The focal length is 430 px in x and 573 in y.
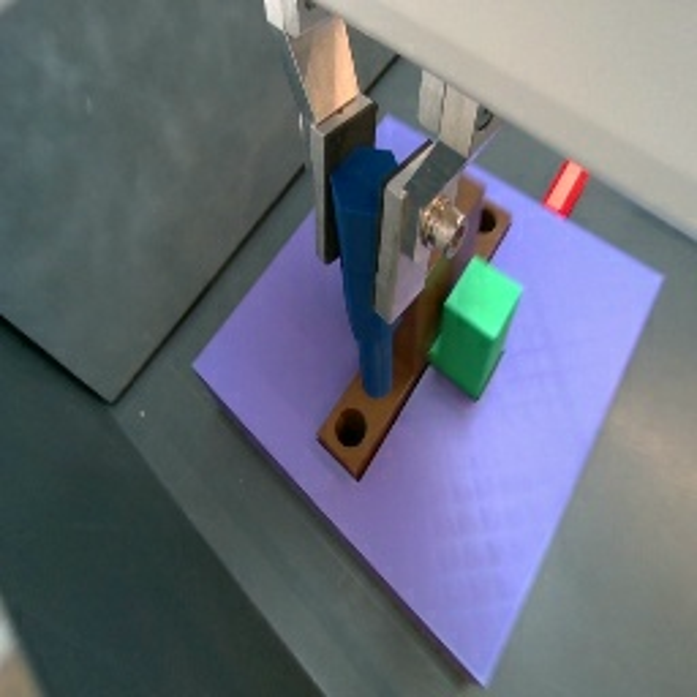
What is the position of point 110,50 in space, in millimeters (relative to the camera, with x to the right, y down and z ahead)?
(-183, -180, 336)

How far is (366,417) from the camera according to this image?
0.850 feet

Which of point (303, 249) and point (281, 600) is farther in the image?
point (303, 249)

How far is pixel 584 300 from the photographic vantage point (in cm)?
28.0

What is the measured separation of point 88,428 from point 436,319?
25.3 cm

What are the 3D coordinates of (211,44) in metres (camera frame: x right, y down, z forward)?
(-0.115, -0.204, 0.375)

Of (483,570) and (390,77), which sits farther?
(390,77)

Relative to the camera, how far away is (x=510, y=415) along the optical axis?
0.26 metres

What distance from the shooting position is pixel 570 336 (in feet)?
0.89

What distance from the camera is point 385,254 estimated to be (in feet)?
0.41

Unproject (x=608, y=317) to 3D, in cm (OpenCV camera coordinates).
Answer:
(17.4, -1.7, 27.4)

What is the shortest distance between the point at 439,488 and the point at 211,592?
0.487ft

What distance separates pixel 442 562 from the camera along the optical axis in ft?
0.76

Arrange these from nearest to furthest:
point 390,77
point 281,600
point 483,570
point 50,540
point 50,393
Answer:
point 50,540
point 483,570
point 281,600
point 50,393
point 390,77

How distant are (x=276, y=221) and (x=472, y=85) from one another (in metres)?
0.36

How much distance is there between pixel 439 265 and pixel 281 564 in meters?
0.19

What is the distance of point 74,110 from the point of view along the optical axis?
1.074 feet

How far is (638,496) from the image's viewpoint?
28.2 centimetres

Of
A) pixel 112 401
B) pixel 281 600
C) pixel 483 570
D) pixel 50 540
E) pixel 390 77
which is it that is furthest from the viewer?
pixel 390 77

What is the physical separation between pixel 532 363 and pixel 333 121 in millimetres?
193

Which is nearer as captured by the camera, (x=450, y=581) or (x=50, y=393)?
(x=450, y=581)

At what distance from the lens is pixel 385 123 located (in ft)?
1.20

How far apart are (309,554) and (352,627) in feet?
0.15
